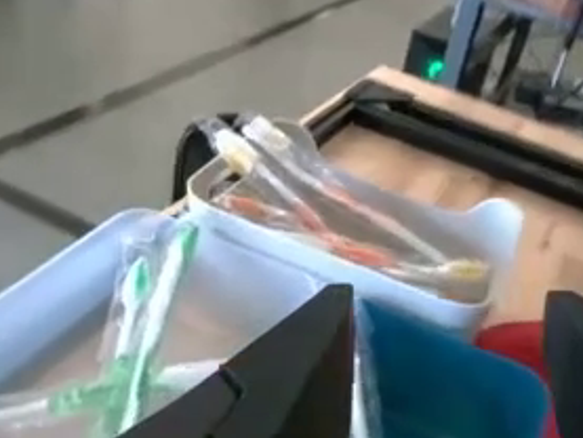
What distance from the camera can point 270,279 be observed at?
0.390 m

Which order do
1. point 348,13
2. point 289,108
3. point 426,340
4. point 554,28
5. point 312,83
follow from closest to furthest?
1. point 426,340
2. point 554,28
3. point 289,108
4. point 312,83
5. point 348,13

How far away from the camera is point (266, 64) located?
10.167 ft

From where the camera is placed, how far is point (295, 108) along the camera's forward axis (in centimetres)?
277.5

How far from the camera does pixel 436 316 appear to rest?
359mm

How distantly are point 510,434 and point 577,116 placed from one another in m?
2.432

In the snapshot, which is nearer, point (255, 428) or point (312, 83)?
point (255, 428)

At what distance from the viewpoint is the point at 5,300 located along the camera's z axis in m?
0.347

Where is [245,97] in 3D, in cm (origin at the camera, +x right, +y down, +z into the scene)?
(-17.4, -48.4, 278.1)

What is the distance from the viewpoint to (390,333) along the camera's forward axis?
36.6 centimetres

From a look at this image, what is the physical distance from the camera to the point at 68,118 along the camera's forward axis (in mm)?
2434

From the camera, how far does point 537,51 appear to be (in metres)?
2.793

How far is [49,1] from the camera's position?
3.302 metres

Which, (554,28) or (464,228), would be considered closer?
(464,228)

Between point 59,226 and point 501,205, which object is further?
point 59,226

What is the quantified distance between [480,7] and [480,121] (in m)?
0.961

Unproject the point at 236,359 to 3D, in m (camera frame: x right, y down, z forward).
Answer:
(-0.006, 0.016, 0.081)

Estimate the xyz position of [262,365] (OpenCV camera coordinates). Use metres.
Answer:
(-0.003, 0.017, 0.079)

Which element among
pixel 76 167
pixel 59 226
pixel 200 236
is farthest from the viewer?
pixel 76 167

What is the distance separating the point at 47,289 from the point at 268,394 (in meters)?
0.320

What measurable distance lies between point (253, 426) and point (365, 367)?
275 millimetres

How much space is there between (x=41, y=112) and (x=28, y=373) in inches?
87.76

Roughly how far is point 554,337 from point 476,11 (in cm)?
163.8
